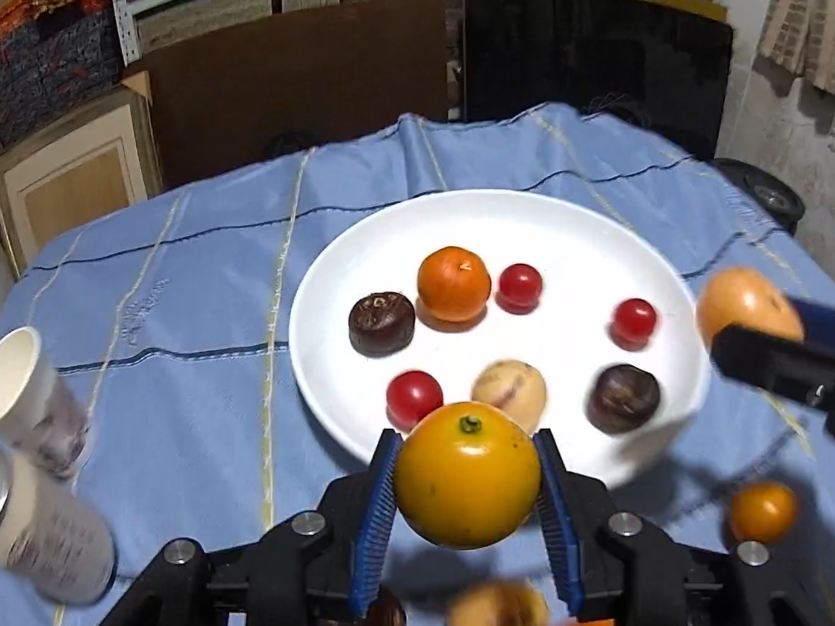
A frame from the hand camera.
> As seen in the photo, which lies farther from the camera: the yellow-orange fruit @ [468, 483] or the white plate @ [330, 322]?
white plate
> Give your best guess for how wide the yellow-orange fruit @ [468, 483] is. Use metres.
0.035
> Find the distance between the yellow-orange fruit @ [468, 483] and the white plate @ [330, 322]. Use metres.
0.199
